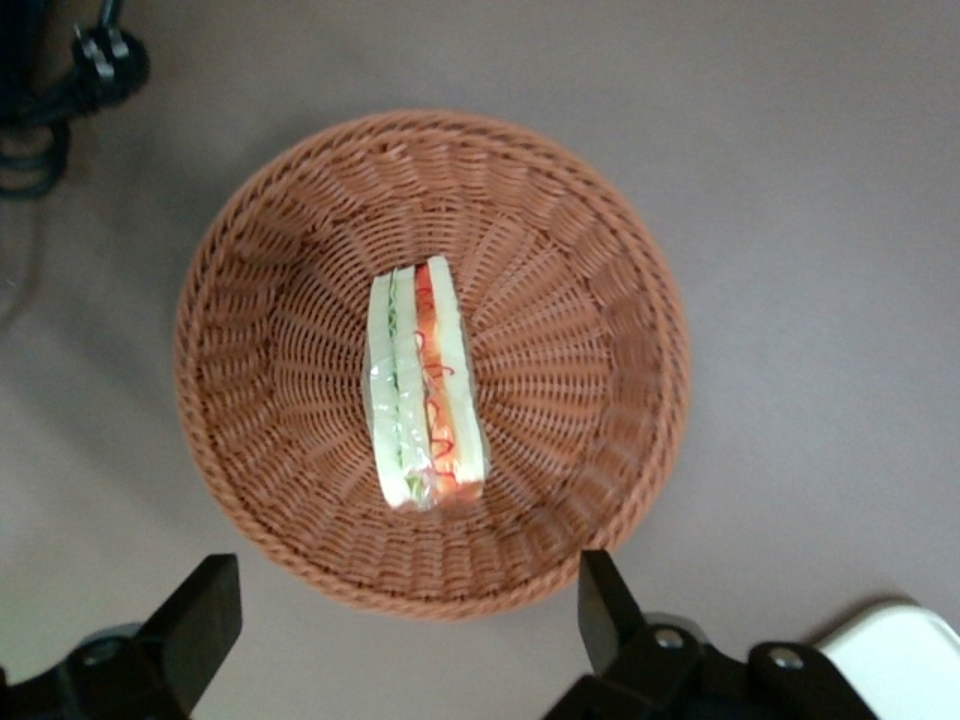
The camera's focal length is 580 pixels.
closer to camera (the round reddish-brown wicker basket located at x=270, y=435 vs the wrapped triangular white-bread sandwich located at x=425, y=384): the wrapped triangular white-bread sandwich
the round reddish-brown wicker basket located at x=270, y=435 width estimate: 29 cm
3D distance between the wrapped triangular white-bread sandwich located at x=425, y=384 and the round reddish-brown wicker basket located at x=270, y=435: 13 cm
